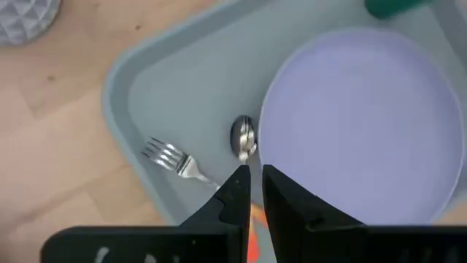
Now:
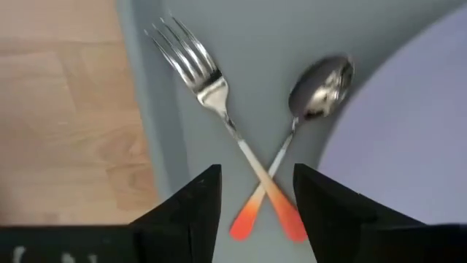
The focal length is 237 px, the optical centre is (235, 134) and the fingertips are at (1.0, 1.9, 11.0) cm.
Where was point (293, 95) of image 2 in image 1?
[231, 143]
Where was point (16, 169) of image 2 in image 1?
out of view
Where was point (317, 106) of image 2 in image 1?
[246, 146]
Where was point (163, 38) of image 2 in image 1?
[149, 150]
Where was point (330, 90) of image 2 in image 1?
[247, 133]
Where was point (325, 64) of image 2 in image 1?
[236, 122]
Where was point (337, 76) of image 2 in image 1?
[245, 124]
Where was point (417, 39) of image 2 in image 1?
[267, 90]
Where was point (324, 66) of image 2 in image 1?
[236, 123]
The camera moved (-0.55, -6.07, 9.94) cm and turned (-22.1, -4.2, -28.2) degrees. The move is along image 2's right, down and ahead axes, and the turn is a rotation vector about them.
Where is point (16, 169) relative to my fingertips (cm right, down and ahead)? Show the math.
Match in image 1: out of view, so can't triangulate
Depth by eye ≈ 19.9 cm
Right of the camera ≈ -18.6 cm
Down from the camera ≈ 3.0 cm
From the fingertips = (right, down, depth) - fingertips = (-18.6, 3.0, 19.9) - (1.0, 1.9, 11.0) = (-19.6, 1.1, 8.9) cm
Is that point where the fingertips would close? no
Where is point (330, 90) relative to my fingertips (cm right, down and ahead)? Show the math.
Match in image 1: (247, 133)
Lens distortion: small
Corrected for the turn = (247, 133) rotated by (22.1, 4.2, 28.2) degrees = (288, 51)
Shift in x = 288 - 330 = -42 px
Pixels from centre = 288 - 235 = 53 px
Depth = (focal length * move right - pixels from centre * move ahead) / shift = (237 * (-0.55) - 53 * 9.94) / (-42) = (-130.35 - 526.82) / (-42) = -657.17 / (-42) = 15.6 cm
Right of the camera = (x - centre x) * depth / focal length = (330 - 235) * 15.6 / 237 = 6.3 cm
Down from the camera = (y - centre y) * depth / focal length = (90 - 134) * 15.6 / 237 = -2.9 cm
From the fingertips = (right, down, depth) - fingertips = (6.3, -2.9, 15.6) - (1.0, 1.9, 11.0) = (5.3, -4.8, 4.6) cm
Is that point where the fingertips would close? no
